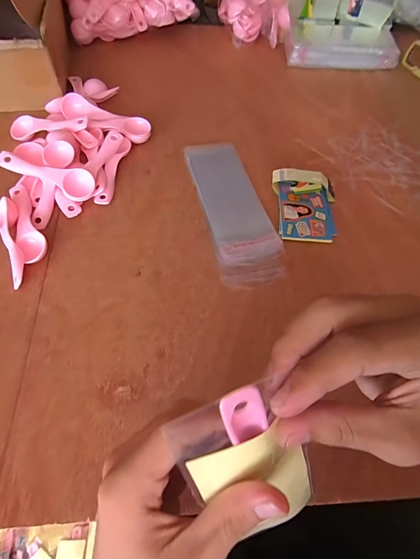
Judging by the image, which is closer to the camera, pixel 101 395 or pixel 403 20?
pixel 101 395

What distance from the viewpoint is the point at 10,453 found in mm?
257

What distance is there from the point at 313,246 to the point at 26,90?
447 millimetres

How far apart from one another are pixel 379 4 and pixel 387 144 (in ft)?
1.03

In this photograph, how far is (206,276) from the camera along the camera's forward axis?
345 millimetres

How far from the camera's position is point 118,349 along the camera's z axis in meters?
0.30

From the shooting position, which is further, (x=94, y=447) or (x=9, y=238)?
(x=9, y=238)

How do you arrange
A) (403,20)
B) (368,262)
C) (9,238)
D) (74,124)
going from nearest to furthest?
(9,238)
(368,262)
(74,124)
(403,20)

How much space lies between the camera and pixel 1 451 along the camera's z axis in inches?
10.12

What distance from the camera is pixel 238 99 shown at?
524mm

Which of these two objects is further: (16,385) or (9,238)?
(9,238)

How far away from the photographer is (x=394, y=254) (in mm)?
382

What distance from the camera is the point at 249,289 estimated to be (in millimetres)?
344

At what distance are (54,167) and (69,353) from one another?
21.8 centimetres

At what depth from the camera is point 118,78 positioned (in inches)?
21.48

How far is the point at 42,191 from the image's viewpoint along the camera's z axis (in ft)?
1.25

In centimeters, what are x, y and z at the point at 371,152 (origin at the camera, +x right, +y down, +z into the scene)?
(23.5, -18.6, 46.6)

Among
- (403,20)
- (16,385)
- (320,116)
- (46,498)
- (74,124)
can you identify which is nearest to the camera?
(46,498)

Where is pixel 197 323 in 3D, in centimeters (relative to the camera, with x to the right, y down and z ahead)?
(-1.3, 4.5, 32.0)

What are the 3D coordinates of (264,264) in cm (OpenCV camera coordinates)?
(6.2, -1.7, 36.0)

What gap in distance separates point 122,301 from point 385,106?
1.725ft

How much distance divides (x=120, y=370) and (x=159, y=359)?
37mm

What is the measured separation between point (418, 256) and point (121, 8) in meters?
0.61
